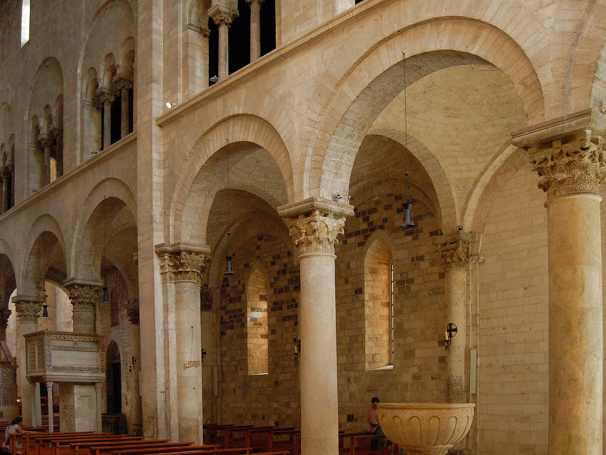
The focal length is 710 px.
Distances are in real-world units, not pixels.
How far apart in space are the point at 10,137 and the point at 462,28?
19.8 meters

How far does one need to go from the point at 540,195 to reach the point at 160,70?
8274mm

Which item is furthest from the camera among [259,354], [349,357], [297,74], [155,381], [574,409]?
[259,354]

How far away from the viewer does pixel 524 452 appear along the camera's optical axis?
43.2 ft

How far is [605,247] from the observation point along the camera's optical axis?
40.7 feet

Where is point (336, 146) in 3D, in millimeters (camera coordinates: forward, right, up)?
(11014, 512, 1255)

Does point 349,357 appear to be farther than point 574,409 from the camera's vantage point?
Yes

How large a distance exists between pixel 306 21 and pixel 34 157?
14.1 m

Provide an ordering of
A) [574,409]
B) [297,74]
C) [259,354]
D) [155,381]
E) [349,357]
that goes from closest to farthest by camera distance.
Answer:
[574,409]
[297,74]
[155,381]
[349,357]
[259,354]

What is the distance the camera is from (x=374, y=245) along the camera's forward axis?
17365 mm

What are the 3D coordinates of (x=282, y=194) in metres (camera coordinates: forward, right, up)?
(18.17, -0.53, 0.85)

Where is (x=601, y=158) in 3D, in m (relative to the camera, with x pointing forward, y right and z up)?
(7.74, 3.23, 0.75)

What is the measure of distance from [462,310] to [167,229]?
20.4 feet

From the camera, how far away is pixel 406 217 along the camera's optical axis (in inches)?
441

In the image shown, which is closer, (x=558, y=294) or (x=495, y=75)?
(x=558, y=294)

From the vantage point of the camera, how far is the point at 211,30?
606 inches

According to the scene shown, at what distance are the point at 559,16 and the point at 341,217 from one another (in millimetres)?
4492

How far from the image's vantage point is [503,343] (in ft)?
45.5

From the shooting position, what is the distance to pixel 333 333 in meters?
10.8

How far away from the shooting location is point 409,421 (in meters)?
7.84

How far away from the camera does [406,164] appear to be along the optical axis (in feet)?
51.7

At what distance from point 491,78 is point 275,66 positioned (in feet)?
13.9
